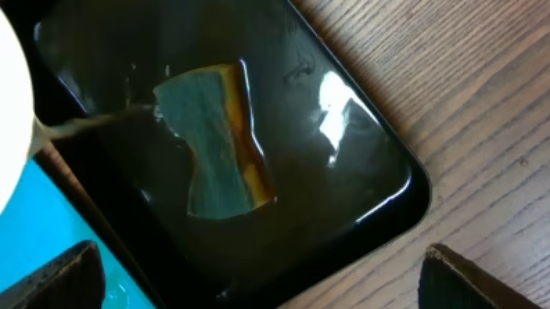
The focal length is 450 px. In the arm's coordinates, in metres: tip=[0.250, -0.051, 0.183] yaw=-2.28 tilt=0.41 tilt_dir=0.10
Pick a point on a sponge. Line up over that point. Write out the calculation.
Sponge: pixel (215, 137)
Going straight down, the gripper lands at: (355, 116)
Offset right in the picture ≈ -0.083 m
Offset up in the picture ≈ -0.015 m
Picture right, in the arm's axes = (cos(yaw), sin(yaw)) = (cos(-2.28), sin(-2.28)) = (-0.651, -0.759)
Picture up, in the arm's axes = (-sin(yaw), cos(yaw)) = (0.759, -0.651)
Move = offset right × picture right + offset up × picture up = -0.083 × (-0.651, -0.759) + (-0.015) × (0.759, -0.651) = (0.043, 0.073) m
New position = tip + move = (0.250, -0.051) + (0.043, 0.073) = (0.293, 0.022) m
Length of the move = √(0.043² + 0.073²) = 0.085 m
Lined up already (within 0.02 m)? 0.085 ≥ 0.02, so no
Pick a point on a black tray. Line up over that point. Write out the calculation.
Black tray: pixel (409, 180)
Going straight down, the gripper lands at: (355, 116)
Offset right in the picture ≈ 0.033 m
Offset up in the picture ≈ -0.036 m
Picture right, in the arm's axes = (cos(yaw), sin(yaw)) = (cos(-2.28), sin(-2.28)) = (-0.651, -0.759)
Picture up, in the arm's axes = (-sin(yaw), cos(yaw)) = (0.759, -0.651)
Move = offset right × picture right + offset up × picture up = 0.033 × (-0.651, -0.759) + (-0.036) × (0.759, -0.651) = (-0.049, -0.002) m
New position = tip + move = (0.250, -0.051) + (-0.049, -0.002) = (0.201, -0.053) m
Length of the move = √((-0.049)² + (-0.002)²) = 0.049 m
Lined up already (within 0.02 m)? 0.049 ≥ 0.02, so no
